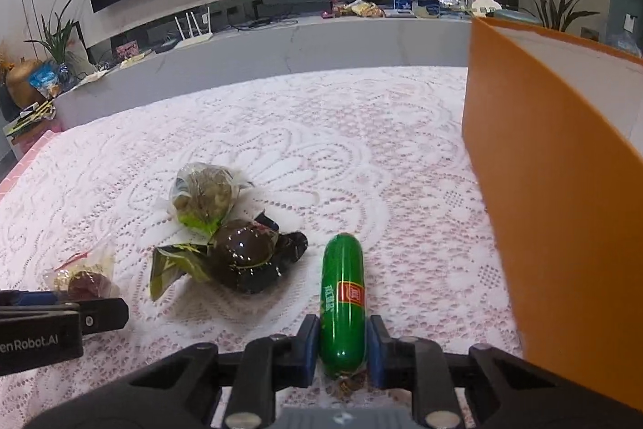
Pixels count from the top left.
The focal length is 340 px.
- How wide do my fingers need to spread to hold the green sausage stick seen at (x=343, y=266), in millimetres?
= 19
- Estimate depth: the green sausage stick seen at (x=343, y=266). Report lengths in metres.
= 0.157
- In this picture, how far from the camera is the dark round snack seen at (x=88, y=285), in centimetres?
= 16.1
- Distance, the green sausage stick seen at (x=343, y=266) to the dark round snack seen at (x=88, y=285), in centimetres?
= 15.3
